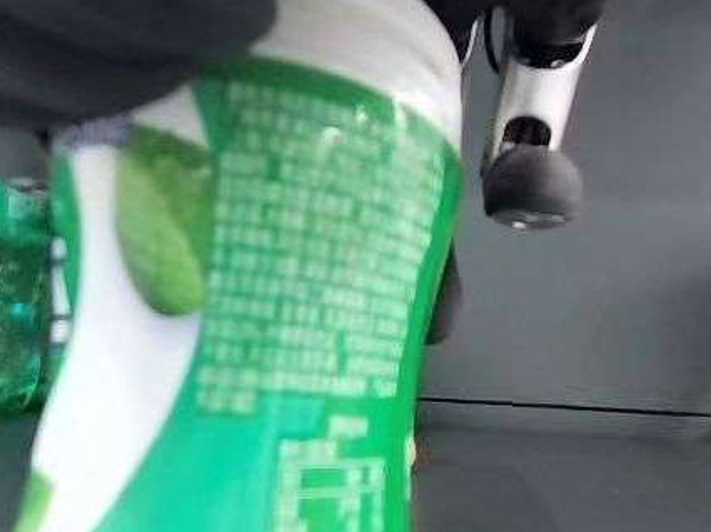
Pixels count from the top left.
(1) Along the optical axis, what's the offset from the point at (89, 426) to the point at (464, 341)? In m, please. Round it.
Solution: 0.24
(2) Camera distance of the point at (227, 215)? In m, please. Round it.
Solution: 0.06
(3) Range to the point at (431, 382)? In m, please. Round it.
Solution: 0.29
